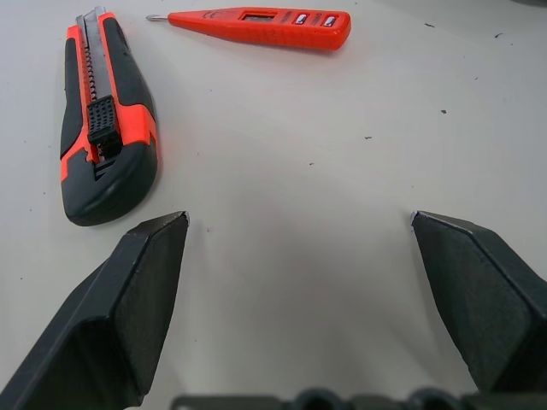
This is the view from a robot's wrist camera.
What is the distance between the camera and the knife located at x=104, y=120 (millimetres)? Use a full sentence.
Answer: The knife located at x=104, y=120 has a depth from the camera of 125 mm.
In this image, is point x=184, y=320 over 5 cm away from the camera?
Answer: Yes
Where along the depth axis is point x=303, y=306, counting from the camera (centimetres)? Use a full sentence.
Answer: The camera is separated from point x=303, y=306 by 9.8 cm.
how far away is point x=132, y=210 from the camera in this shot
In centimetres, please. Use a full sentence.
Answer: The camera sees point x=132, y=210 at a depth of 12.6 cm.
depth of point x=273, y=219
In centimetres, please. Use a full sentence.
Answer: The camera is separated from point x=273, y=219 by 11.4 cm.
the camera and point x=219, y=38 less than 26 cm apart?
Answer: Yes
